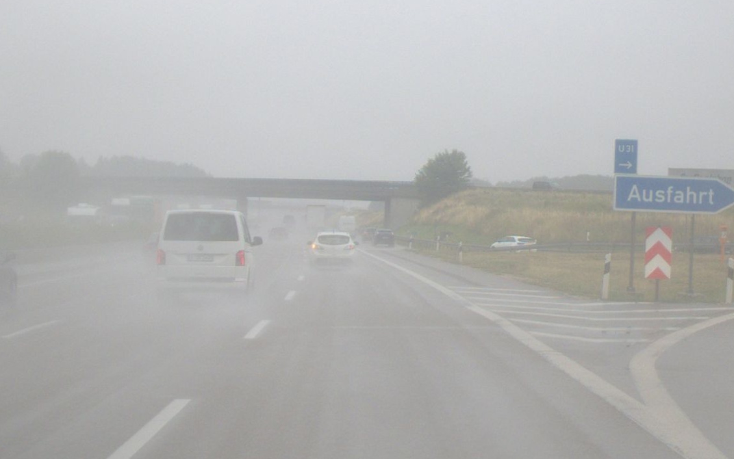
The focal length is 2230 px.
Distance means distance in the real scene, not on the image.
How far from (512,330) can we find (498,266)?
1.74 metres

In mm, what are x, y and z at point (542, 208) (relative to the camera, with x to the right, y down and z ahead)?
(4618, -555, 58727)

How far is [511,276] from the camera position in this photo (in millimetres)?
58725

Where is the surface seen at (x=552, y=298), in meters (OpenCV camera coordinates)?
(4.89, 1.82, 58.66)

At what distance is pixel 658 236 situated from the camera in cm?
5176

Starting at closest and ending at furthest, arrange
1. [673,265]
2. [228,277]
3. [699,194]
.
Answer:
1. [228,277]
2. [673,265]
3. [699,194]

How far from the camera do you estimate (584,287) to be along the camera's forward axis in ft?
192

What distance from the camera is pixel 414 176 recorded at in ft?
193

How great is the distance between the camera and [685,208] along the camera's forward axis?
5834 centimetres

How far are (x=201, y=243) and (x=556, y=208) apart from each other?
17.3m

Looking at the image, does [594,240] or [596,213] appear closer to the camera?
[594,240]

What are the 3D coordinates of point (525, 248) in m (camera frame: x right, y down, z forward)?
(4.19, 0.49, 58.69)

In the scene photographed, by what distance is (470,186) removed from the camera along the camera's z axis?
58748mm

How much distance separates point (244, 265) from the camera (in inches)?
1712

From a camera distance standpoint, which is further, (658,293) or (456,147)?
(456,147)

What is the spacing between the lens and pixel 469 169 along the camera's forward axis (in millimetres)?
58778

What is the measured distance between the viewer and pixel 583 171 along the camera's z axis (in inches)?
2301

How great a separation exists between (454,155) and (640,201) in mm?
5052

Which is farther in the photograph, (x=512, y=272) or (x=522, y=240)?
(x=512, y=272)

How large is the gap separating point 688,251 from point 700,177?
22.9ft

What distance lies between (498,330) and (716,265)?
28.5 feet

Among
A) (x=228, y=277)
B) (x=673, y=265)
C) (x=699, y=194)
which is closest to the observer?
(x=228, y=277)

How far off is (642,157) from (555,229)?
9.67 feet
